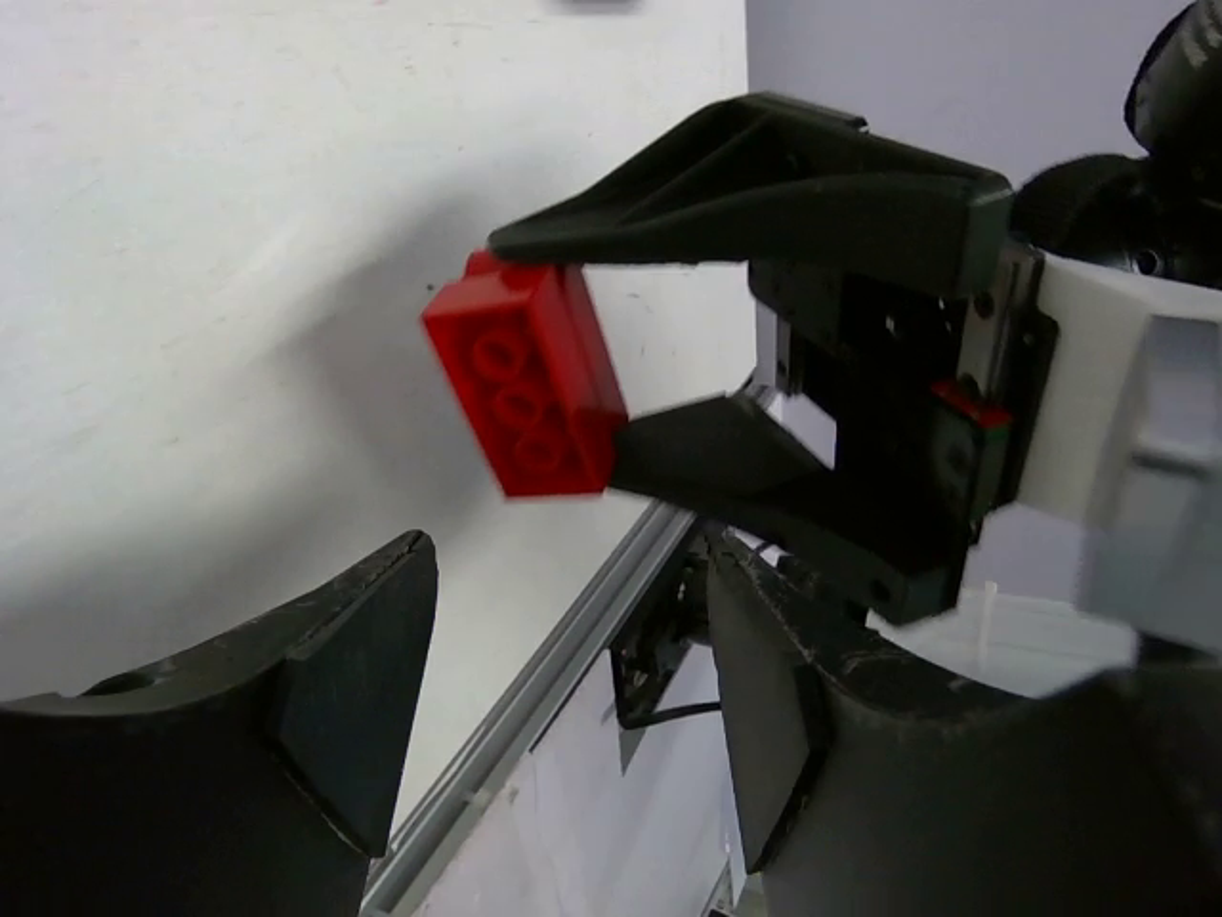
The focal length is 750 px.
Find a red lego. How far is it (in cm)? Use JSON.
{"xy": [516, 333], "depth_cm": 18.8}
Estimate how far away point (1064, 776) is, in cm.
4.0
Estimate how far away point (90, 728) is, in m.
0.049
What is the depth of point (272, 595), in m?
0.241
